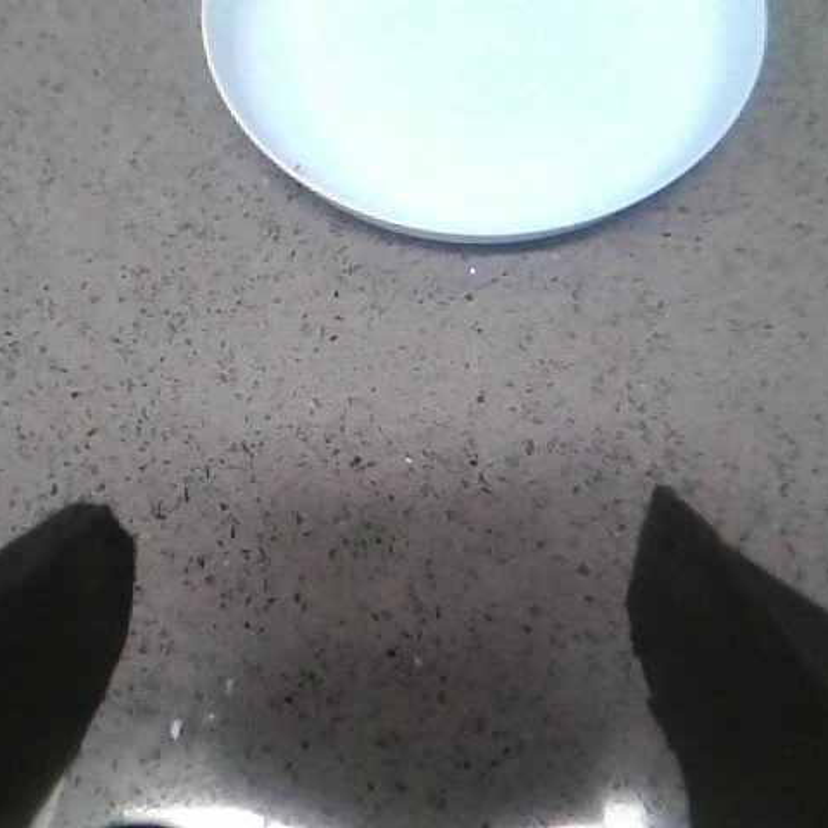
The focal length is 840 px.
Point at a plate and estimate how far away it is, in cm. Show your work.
Pixel: (444, 119)
Opposite edges: (238, 121), (733, 121)
Apparent size = 733 - 238 = 495 px
Actual size ≈ 15.3 cm
Depth = focal length × actual size / apparent size = 840 × 15.3 / 495 = 26.0 cm
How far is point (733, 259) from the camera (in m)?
0.263
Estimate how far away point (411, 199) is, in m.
0.272
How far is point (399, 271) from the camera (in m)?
0.265
